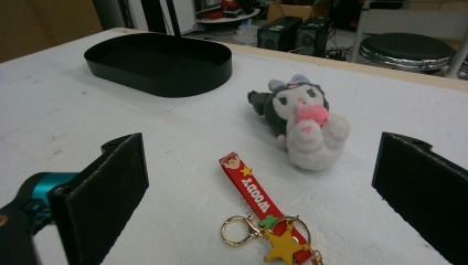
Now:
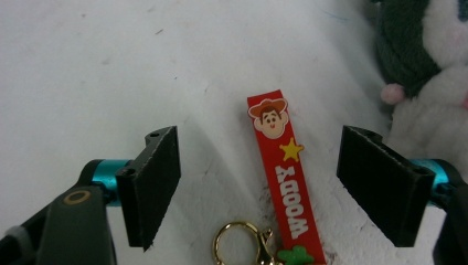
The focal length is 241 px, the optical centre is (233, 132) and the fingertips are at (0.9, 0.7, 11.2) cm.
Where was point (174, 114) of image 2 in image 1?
[183, 182]
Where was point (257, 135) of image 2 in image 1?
[228, 170]
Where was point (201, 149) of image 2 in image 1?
[202, 192]
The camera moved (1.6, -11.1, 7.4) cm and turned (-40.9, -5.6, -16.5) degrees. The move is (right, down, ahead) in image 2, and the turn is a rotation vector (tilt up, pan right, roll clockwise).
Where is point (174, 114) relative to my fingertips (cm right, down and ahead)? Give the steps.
In image 1: (183, 182)
Lens distortion: small
Without the rotation = (183, 182) rotated by (40.9, 5.6, 16.5) degrees = (217, -15)
Parallax in y = -15 - 114 = -129 px
Pixels from centre = -15 - 132 = -147 px
Depth = (focal length · move down - pixels from centre · move ahead) / parallax = (241 · (-11.1) - (-147) · 7.4) / (-129) = (-2675.1 - (-1087.8)) / (-129) = -1587.3 / (-129) = 12.3 cm
Right of the camera = (x - centre x) · depth / focal length = (174 - 233) · 12.3 / 241 = -3.0 cm
Down from the camera = (y - centre y) · depth / focal length = (114 - 132) · 12.3 / 241 = -0.9 cm
From the fingertips = (right, down, depth) - fingertips = (-3.0, -0.9, 12.3) - (0.9, 0.7, 11.2) = (-3.9, -1.6, 1.1) cm
Between the fingers? no
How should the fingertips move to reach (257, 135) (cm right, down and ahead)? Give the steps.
In image 1: (228, 170)
Lens distortion: small
Without the rotation = (228, 170) rotated by (40.9, 5.6, 16.5) degrees = (270, -15)
Parallax in y = -15 - 135 = -150 px
Pixels from centre = -15 - 132 = -147 px
Depth = (focal length · move down - pixels from centre · move ahead) / parallax = (241 · (-11.1) - (-147) · 7.4) / (-150) = (-2675.1 - (-1087.8)) / (-150) = -1587.3 / (-150) = 10.6 cm
Right of the camera = (x - centre x) · depth / focal length = (257 - 233) · 10.6 / 241 = 1.1 cm
Down from the camera = (y - centre y) · depth / focal length = (135 - 132) · 10.6 / 241 = 0.1 cm
From the fingertips = (right, down, depth) - fingertips = (1.1, 0.1, 10.6) - (0.9, 0.7, 11.2) = (0.2, -0.6, -0.6) cm
Between the fingers? yes
